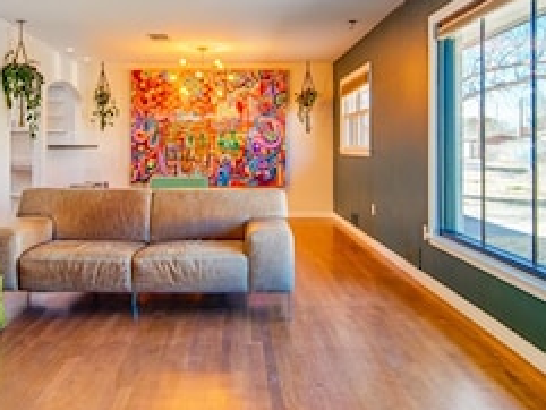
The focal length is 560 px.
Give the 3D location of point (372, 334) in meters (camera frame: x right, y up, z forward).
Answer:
(0.58, -0.76, 3.62)

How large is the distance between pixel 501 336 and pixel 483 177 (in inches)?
45.1

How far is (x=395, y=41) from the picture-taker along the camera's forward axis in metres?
5.54

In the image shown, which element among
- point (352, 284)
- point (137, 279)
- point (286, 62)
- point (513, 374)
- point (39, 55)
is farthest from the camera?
point (286, 62)

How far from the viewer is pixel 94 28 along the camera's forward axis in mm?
5993

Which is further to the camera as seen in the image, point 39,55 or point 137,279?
point 39,55

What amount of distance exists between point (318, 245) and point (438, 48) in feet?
9.63

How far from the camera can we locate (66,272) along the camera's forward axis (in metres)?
3.76

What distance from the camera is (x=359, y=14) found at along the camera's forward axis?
570 cm

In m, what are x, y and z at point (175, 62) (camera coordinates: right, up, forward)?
(-1.56, 2.27, 8.36)

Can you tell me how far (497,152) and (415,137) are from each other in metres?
1.25

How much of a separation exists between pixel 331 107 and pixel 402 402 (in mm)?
6557

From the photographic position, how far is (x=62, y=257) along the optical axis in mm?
3776

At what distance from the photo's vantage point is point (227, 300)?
14.2ft

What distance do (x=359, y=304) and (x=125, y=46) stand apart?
190 inches

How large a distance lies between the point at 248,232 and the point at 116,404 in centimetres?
169

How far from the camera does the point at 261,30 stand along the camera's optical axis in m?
6.32

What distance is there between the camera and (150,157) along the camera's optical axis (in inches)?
342

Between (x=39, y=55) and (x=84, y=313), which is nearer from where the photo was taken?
(x=84, y=313)

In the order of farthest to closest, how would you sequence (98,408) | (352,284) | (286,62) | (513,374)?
1. (286,62)
2. (352,284)
3. (513,374)
4. (98,408)

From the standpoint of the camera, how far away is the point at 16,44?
5910 mm

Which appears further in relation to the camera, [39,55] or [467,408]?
[39,55]

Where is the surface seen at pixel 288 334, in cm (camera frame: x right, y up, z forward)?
(7, -77, 358)
